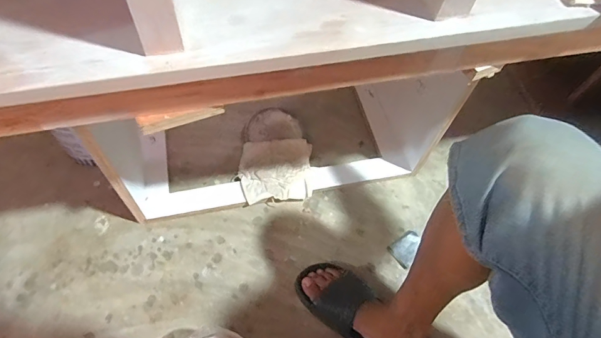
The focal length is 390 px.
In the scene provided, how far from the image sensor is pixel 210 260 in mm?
767

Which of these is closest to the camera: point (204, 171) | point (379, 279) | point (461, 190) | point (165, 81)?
point (165, 81)

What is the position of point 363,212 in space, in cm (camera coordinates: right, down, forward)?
(13.5, 9.3, 84.6)

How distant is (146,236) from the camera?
0.777m

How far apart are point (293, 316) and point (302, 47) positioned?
523mm

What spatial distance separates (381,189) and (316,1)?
0.530 m

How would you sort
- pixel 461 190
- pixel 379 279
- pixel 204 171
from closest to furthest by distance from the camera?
1. pixel 461 190
2. pixel 379 279
3. pixel 204 171

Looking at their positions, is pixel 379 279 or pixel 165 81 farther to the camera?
pixel 379 279

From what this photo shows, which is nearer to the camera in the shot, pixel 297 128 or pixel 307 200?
pixel 307 200

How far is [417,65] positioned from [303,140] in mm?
477

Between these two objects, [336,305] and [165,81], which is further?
[336,305]

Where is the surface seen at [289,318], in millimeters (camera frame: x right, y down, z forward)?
(-22, 281, 727)

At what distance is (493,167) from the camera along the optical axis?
40.0cm

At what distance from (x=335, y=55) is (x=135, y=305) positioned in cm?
59.7

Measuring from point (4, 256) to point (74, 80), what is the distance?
602 mm

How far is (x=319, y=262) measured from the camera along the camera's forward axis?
2.566 ft

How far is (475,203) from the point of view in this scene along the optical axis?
1.370 ft

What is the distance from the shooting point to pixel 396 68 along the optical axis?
45.5 centimetres

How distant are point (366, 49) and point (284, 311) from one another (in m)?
0.520

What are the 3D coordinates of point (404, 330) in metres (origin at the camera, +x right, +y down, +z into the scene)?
(0.163, 0.253, 0.622)

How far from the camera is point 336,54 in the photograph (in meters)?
0.398

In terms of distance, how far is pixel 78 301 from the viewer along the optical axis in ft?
2.307

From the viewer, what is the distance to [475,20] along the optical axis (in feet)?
1.396
